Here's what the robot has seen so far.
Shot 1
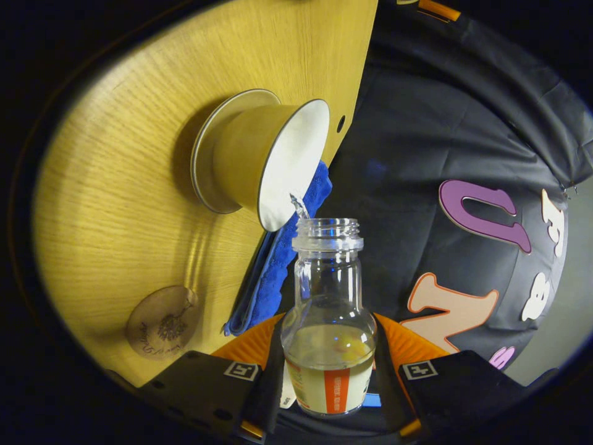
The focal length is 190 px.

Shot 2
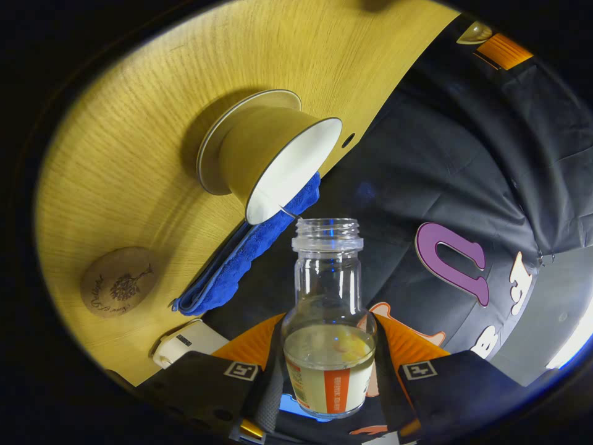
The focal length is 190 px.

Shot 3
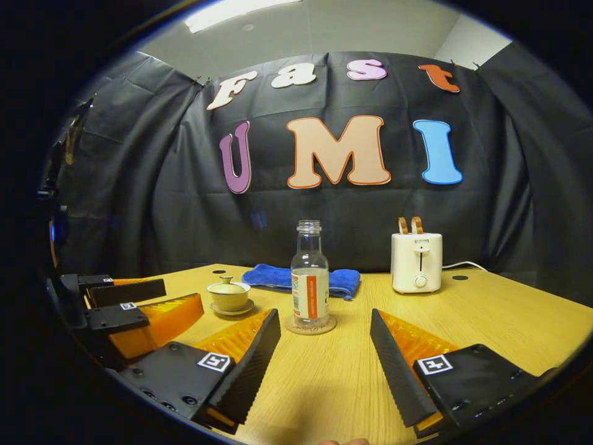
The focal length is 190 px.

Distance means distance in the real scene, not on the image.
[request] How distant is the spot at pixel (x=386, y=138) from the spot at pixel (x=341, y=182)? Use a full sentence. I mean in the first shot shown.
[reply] distance from the spot at pixel (x=341, y=182) to the spot at pixel (x=386, y=138) is roughly 24 centimetres
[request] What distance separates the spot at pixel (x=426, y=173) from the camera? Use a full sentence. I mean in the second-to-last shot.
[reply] Seen from the camera, the spot at pixel (x=426, y=173) lies at a depth of 49 centimetres.
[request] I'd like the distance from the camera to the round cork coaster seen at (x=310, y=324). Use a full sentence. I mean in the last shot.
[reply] Relative to the camera, the round cork coaster seen at (x=310, y=324) sits at a depth of 28 centimetres.
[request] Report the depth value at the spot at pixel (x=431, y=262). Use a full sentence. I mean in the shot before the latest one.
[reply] In camera coordinates, the spot at pixel (x=431, y=262) has a depth of 47 centimetres.
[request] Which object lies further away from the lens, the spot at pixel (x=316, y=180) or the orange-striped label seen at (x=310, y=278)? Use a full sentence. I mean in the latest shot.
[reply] Ranking the spot at pixel (x=316, y=180) and the orange-striped label seen at (x=310, y=278) by depth, the farther comes out as the spot at pixel (x=316, y=180).
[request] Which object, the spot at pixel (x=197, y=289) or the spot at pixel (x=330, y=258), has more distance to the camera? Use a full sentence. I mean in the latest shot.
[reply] From the camera's viewpoint, the farther of the spot at pixel (x=197, y=289) and the spot at pixel (x=330, y=258) is the spot at pixel (x=330, y=258).
